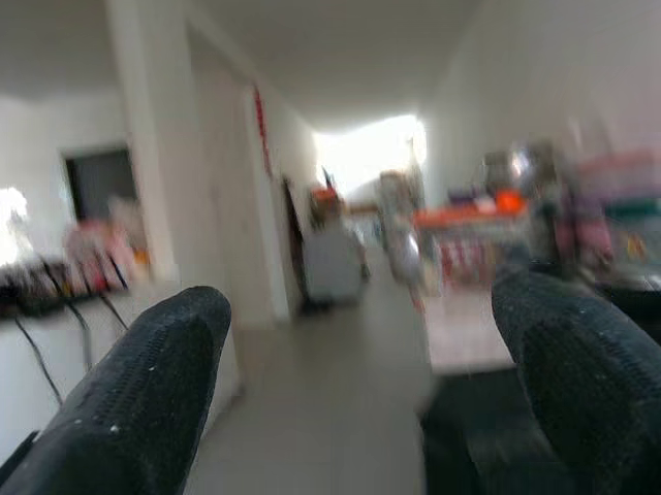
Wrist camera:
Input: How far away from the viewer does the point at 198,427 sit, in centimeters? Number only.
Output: 7.7
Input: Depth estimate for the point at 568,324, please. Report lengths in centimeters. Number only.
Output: 7.1
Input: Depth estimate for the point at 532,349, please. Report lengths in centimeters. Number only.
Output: 7.9
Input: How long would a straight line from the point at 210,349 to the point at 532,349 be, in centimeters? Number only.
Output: 6.2
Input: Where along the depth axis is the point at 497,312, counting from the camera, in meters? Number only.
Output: 0.097
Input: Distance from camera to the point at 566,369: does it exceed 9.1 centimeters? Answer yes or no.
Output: No
